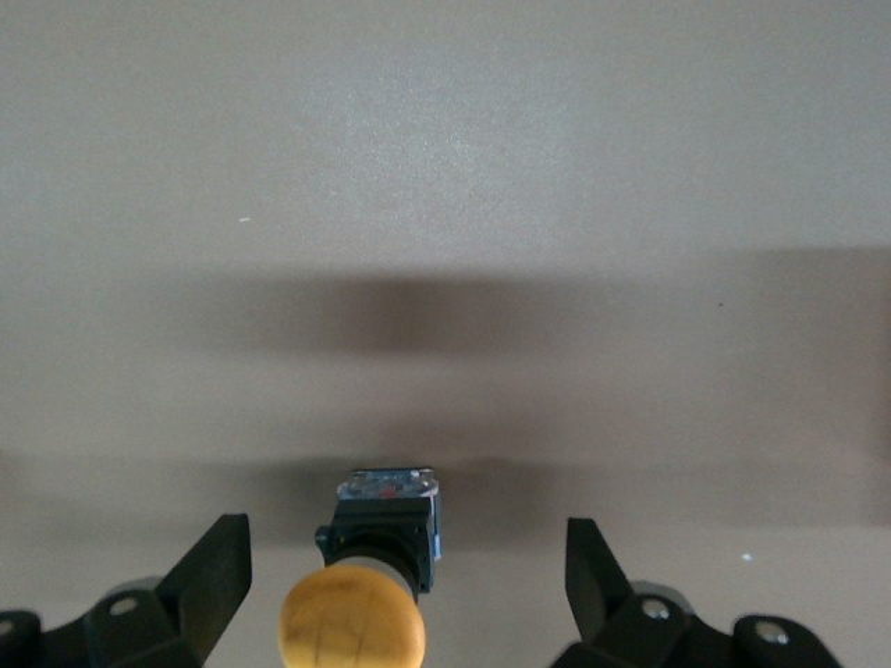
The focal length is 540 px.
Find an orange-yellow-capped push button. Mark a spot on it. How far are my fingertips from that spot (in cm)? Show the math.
Where the fingertips would meet: at (413, 532), depth ≈ 16.4 cm
Orange-yellow-capped push button: at (348, 618), depth ≈ 13.5 cm
Forward = object depth - fingertip depth = 13.5 - 16.4 = -2.9 cm
Right of the fingertips ≈ -1.4 cm
Down from the fingertips ≈ 1.1 cm
Straight-line distance = √(forward² + right² + down²) = √((-2.9)² + (-1.4)² + 1.1²) = 3.4 cm
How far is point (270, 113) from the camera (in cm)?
18.7
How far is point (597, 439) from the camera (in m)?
0.210
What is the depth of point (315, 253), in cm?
19.6
